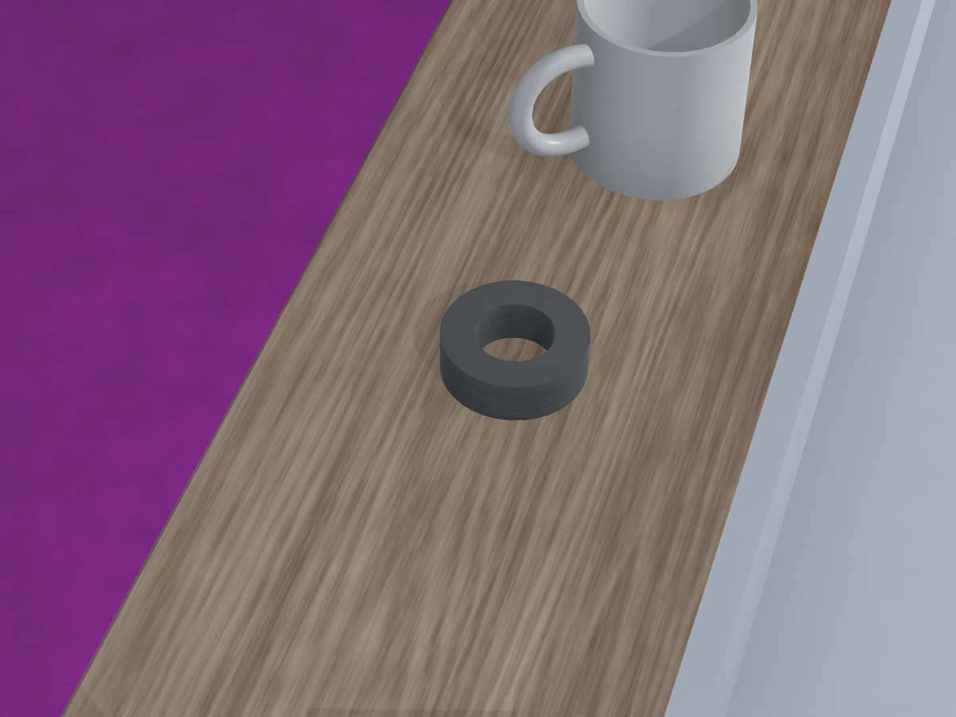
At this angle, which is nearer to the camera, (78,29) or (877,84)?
(877,84)

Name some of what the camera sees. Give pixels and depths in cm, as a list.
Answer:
- mug (648,95): 90.4 cm

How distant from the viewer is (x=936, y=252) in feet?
3.013

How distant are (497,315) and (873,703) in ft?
0.728

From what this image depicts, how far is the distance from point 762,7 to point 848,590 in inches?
14.02

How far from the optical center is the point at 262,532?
2.662 ft

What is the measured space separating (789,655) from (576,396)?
0.146m

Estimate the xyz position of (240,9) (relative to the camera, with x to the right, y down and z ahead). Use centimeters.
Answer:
(-25.9, -38.1, 237.7)

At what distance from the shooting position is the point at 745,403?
860 millimetres

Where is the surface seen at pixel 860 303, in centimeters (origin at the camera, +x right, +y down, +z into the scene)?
(15.8, -2.3, 89.6)

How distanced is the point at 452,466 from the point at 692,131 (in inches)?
7.46

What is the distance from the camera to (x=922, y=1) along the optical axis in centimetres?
92.4

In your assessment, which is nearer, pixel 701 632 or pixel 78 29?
pixel 701 632

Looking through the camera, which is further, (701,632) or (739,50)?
(739,50)

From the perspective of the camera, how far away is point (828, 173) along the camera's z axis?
95.8 centimetres

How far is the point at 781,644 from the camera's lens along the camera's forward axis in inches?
30.47

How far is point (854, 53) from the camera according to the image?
3.339 feet

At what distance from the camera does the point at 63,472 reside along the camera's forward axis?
190.7 cm
